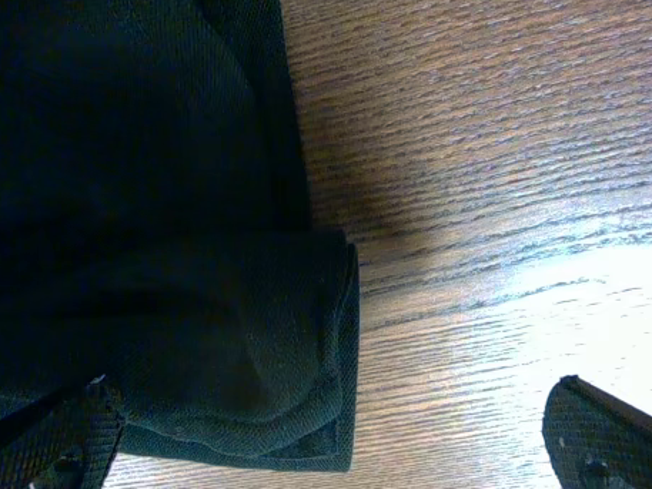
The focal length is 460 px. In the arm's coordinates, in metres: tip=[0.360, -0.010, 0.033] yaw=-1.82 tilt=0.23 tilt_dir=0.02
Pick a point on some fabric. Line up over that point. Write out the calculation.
Fabric: pixel (102, 247)
Going straight down, the gripper lands at: (337, 345)
Offset right in the picture ≈ -0.068 m
Offset up in the picture ≈ 0.022 m
Picture right, in the arm's axes = (cos(yaw), sin(yaw)) = (cos(-1.82), sin(-1.82)) = (-0.247, -0.969)
Picture up, in the arm's axes = (-sin(yaw), cos(yaw)) = (0.969, -0.247)
Move = offset right × picture right + offset up × picture up = -0.068 × (-0.247, -0.969) + 0.022 × (0.969, -0.247) = (0.038, 0.060) m
Goal = tip + move = (0.360, -0.010) + (0.038, 0.060) = (0.398, 0.050) m
Length of the move = √(0.038² + 0.060²) = 0.071 m
Lined up to begin with (within 0.02 m)? 0.071 ≥ 0.02, so no
